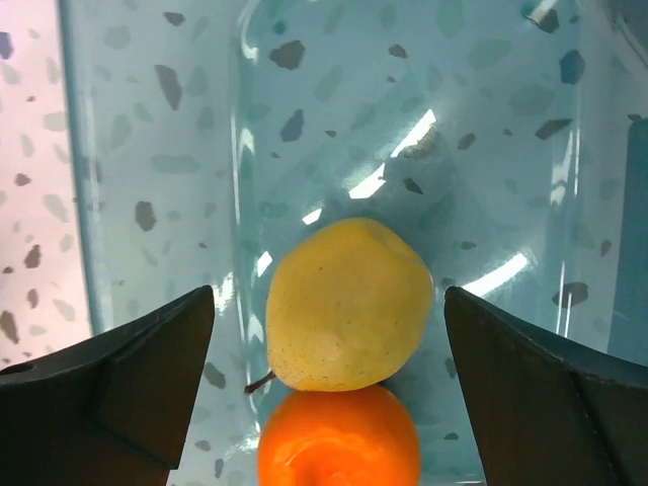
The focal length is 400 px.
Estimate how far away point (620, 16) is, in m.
0.187
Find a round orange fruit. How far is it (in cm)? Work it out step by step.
Location: (339, 447)
Edge pixels: (261, 434), (416, 434)
Span in the image = 416 - 261 = 155 px
Real span ~ 7.9 cm
Depth = focal length * real span / span in the image = 400 * 7.9 / 155 = 20.4 cm
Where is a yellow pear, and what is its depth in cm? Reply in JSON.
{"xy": [344, 304], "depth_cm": 16.1}
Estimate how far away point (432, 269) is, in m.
0.225
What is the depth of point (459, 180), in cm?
21.4
